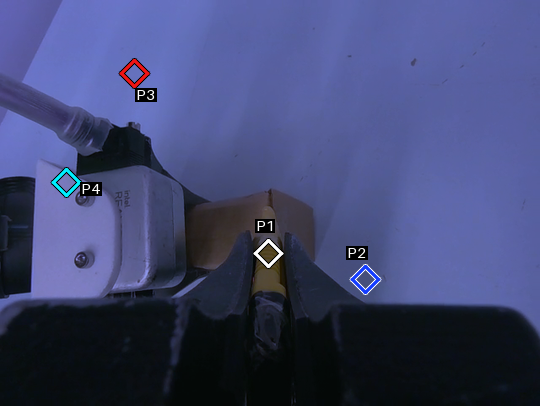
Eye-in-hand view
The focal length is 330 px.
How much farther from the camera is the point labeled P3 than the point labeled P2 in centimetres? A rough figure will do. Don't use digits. twenty-two centimetres
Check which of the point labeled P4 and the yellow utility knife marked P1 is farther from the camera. the point labeled P4
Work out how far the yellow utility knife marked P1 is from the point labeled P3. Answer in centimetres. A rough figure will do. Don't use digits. forty-seven centimetres
